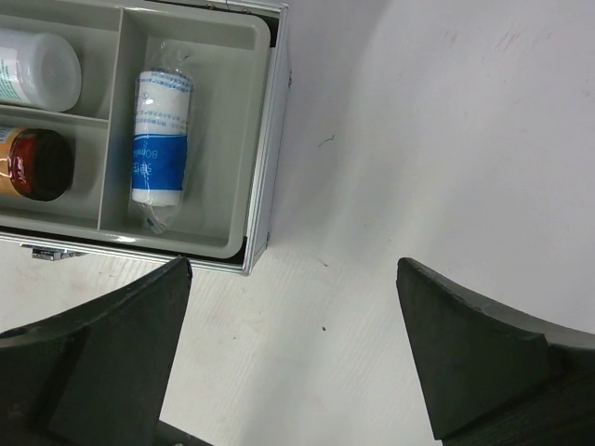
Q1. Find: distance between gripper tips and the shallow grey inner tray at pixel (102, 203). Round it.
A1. around 0.14 m

